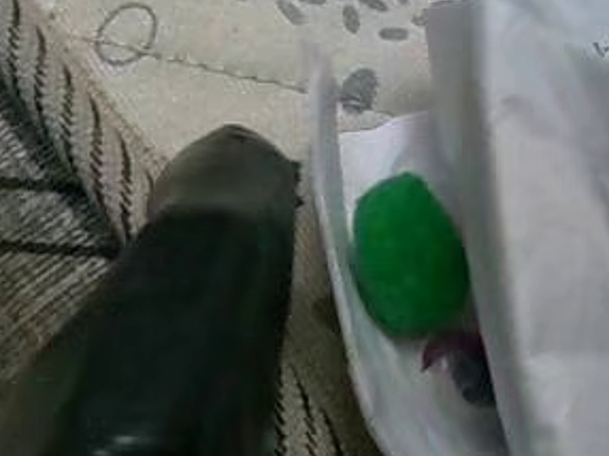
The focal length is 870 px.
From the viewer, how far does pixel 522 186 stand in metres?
0.086

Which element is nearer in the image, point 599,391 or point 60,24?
point 599,391

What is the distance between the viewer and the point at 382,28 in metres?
0.130

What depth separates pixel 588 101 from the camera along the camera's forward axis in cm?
8.8

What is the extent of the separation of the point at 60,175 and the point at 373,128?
4.1 cm

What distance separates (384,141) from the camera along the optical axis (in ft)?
0.382

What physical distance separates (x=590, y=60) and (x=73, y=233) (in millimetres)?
64

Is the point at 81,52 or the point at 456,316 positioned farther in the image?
the point at 81,52

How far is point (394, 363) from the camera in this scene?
0.305 ft

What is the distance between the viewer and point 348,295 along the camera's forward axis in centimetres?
9.8

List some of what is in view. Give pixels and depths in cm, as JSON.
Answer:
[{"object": "crumpled white paper", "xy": [565, 188], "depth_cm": 8.6}]

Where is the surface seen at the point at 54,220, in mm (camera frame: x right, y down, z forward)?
(-30, -1, 109)

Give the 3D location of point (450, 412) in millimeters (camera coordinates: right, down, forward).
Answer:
(15, 19, 91)

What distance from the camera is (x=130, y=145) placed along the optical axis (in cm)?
11.0

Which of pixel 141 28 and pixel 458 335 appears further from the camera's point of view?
pixel 141 28

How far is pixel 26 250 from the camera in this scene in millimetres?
110

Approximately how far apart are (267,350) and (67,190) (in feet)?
0.136

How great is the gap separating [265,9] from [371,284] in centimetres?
4.9
